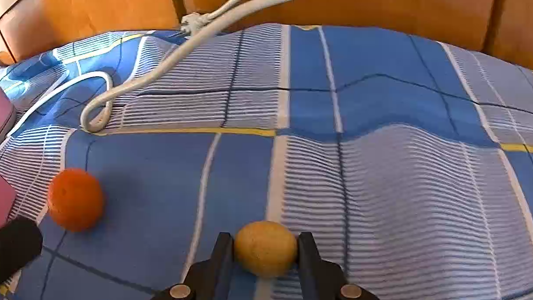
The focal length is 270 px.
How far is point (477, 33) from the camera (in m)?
0.23
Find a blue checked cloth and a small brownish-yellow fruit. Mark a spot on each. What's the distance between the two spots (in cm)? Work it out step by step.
Blue checked cloth: at (456, 177), depth ~ 13.2 cm
Small brownish-yellow fruit: at (264, 246), depth ~ 10.9 cm
Gap in the image plane ~ 11.9 cm
Depth gap = 13.2 - 10.9 = 2.3 cm
Distance = sqrt(gap in the image plane**2 + depth gap**2) = sqrt(11.9**2 + 2.3**2) = 12.1 cm
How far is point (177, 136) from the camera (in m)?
0.18
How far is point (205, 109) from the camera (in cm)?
19.6
